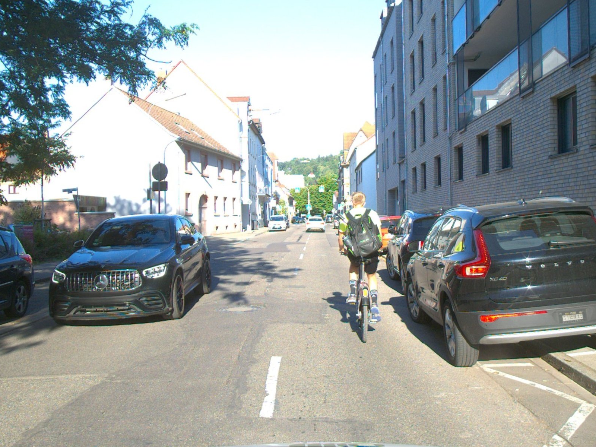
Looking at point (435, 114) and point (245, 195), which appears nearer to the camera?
point (435, 114)

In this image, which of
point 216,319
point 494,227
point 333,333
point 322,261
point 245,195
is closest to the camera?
point 494,227

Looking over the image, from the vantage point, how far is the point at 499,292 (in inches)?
229

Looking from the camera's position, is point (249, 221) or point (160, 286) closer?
point (160, 286)

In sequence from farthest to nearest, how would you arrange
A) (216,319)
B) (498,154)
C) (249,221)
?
1. (249,221)
2. (498,154)
3. (216,319)

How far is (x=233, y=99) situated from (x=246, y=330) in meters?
59.8

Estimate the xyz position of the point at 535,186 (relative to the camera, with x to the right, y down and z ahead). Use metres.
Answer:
(5.76, -0.85, 14.48)

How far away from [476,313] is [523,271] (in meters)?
0.58

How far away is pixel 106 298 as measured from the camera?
9.20 m

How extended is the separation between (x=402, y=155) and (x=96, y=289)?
1186 inches

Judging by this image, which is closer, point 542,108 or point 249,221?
point 542,108

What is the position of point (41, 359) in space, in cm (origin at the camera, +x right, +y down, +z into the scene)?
(-296, 150, 701)

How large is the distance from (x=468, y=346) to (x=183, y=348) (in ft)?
10.7

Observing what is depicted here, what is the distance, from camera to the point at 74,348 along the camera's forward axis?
7.47 metres

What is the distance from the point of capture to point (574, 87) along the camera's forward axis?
1247 cm

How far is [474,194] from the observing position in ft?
65.6

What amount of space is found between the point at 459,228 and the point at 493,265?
1.06 meters

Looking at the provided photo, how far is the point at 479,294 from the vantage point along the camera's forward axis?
593 cm

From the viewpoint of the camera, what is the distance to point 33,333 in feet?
28.5

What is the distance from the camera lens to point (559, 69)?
12897 millimetres

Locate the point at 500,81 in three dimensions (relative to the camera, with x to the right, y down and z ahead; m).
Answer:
(5.78, -3.87, 17.11)

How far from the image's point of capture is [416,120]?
30719 millimetres

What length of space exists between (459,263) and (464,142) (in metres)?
15.7
